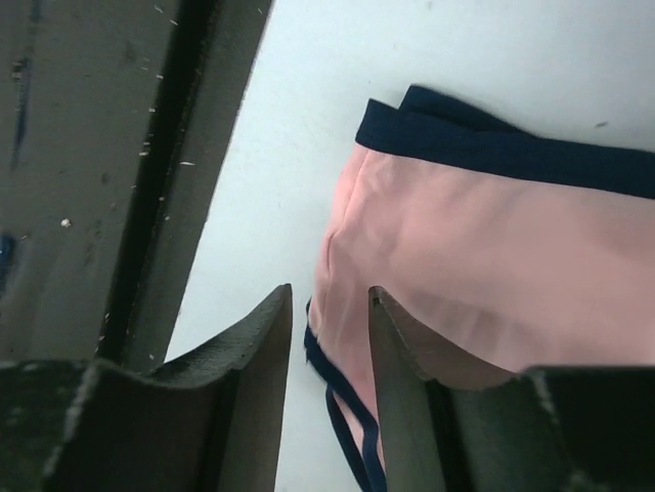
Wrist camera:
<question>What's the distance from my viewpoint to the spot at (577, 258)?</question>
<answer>Maybe 16.2 centimeters.</answer>
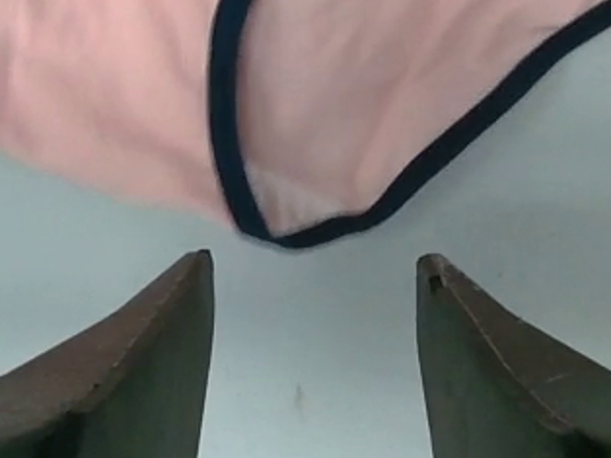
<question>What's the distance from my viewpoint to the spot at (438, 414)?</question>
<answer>Maybe 12.3 centimeters.</answer>
